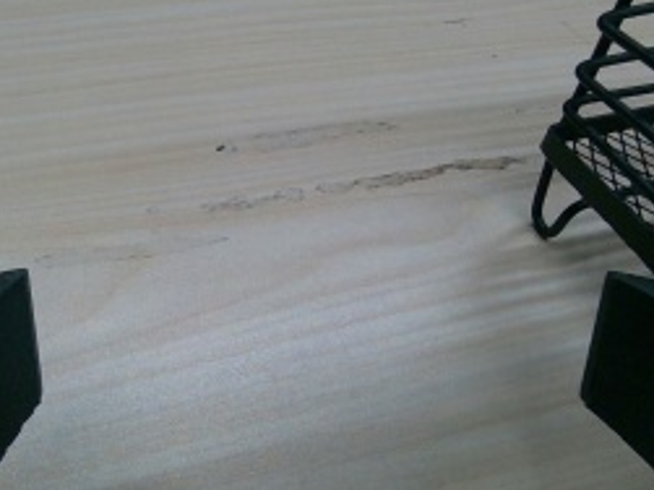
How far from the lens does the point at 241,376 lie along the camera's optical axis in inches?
5.05

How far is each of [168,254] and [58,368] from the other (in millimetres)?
41

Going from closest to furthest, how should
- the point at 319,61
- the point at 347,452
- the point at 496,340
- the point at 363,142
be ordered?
the point at 347,452
the point at 496,340
the point at 363,142
the point at 319,61

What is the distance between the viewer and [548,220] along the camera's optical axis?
17.0 centimetres

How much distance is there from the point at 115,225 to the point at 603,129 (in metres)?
0.130

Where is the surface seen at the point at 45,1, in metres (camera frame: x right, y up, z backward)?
(-0.117, 0.101, -0.223)

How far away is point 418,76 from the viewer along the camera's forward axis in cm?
21.1

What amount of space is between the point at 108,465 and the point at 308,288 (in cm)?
6.3

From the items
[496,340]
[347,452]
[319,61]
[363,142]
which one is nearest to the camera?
[347,452]

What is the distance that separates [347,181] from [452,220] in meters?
0.032

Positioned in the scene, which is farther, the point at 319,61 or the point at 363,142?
the point at 319,61

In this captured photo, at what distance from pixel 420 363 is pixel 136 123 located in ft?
0.383

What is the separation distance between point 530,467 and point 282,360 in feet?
0.187

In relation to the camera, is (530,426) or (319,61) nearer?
(530,426)

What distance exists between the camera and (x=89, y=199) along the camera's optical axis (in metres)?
0.157

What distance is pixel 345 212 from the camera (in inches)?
6.49

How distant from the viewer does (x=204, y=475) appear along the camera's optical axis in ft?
0.372

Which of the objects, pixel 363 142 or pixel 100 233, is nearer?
pixel 100 233

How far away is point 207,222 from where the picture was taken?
157 millimetres

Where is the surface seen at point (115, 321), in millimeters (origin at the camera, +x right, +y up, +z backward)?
(-52, -19, -133)

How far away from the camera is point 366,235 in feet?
0.524

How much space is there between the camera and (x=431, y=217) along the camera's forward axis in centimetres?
16.7

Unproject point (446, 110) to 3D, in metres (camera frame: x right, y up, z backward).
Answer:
(0.040, 0.046, -0.200)
